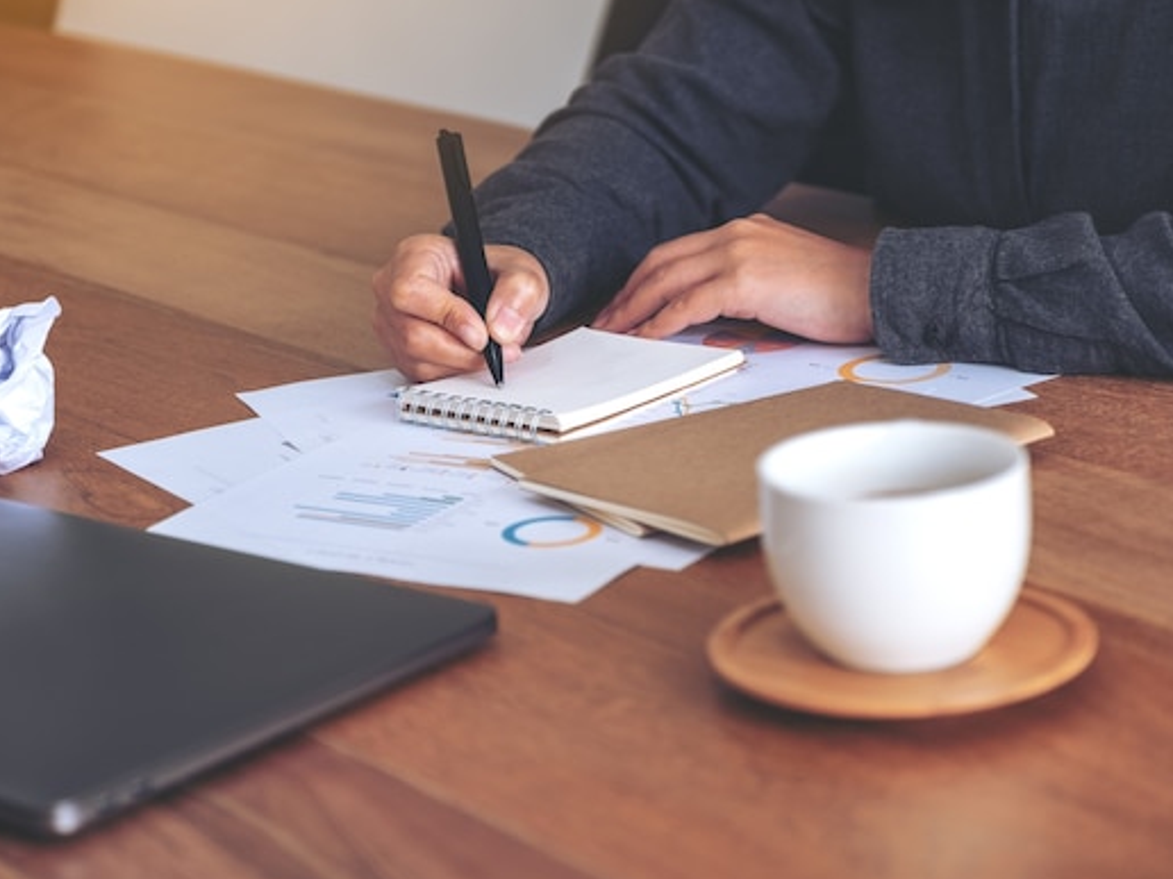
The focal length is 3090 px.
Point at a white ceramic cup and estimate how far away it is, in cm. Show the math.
Position in the image: (896, 539)
Endpoints: (764, 530), (1028, 548)
Size in pixels = √((1028 − 764)² + (548 − 530)²) = 265 px
Real size ≈ 9.4 cm
Distance = focal length × real size / size in pixels = 3090 × 9.4 / 265 = 109.6 cm
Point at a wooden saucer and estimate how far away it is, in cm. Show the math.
Position in the image: (951, 691)
Endpoints: (714, 668), (1092, 659)
Size in pixels = √((1092 − 714)² + (668 − 659)²) = 378 px
Real size ≈ 13.7 cm
Distance = focal length × real size / size in pixels = 3090 × 13.7 / 378 = 112.0 cm
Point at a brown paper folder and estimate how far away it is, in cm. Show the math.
Position in the image: (719, 455)
Endpoints: (523, 487), (1046, 423)
Size in pixels = √((1046 − 523)² + (487 − 423)²) = 527 px
Real size ≈ 22.8 cm
Distance = focal length × real size / size in pixels = 3090 × 22.8 / 527 = 133.7 cm
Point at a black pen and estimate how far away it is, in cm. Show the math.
Position in the image: (469, 237)
Endpoints: (446, 130), (498, 384)
Size in pixels = √((498 − 446)² + (384 − 130)²) = 259 px
Real size ≈ 12.9 cm
Distance = focal length × real size / size in pixels = 3090 × 12.9 / 259 = 153.9 cm
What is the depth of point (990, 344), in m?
1.522
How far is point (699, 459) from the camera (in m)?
1.334
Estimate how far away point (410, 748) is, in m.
1.119
